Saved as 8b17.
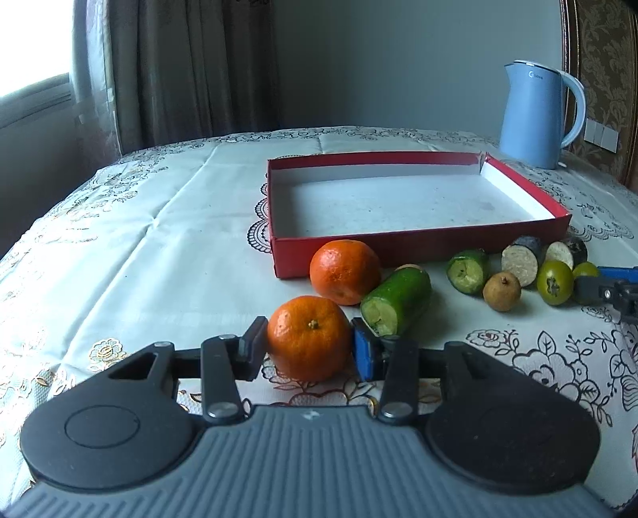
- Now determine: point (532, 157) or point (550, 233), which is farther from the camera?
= point (532, 157)
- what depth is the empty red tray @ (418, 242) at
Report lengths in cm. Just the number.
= 20.8
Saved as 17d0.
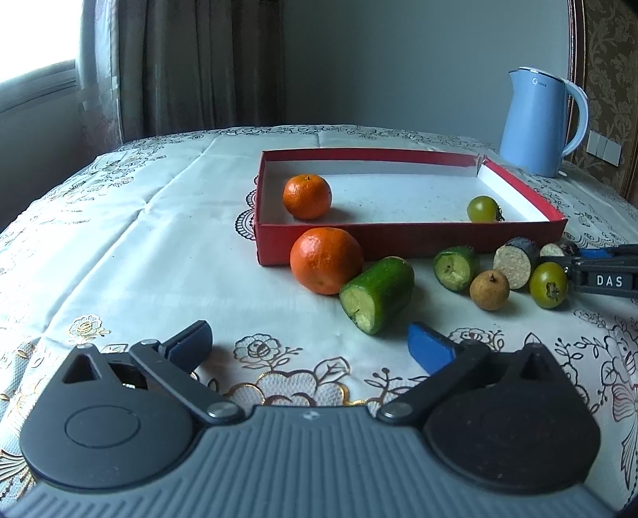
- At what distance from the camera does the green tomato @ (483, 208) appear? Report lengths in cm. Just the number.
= 25.4
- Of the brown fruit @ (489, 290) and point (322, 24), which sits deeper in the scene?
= point (322, 24)
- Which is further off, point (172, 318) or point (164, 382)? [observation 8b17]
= point (172, 318)
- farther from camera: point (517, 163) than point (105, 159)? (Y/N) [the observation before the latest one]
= N
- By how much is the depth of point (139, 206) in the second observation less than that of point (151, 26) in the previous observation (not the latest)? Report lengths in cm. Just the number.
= 23.5
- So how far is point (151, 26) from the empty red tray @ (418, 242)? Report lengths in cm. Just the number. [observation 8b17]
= 85.2
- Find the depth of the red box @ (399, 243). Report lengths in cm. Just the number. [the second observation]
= 21.0
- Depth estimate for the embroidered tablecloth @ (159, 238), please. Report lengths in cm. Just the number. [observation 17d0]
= 24.4
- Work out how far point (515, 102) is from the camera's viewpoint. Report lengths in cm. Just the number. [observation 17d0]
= 47.2
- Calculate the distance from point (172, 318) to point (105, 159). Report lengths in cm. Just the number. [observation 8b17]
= 71.2
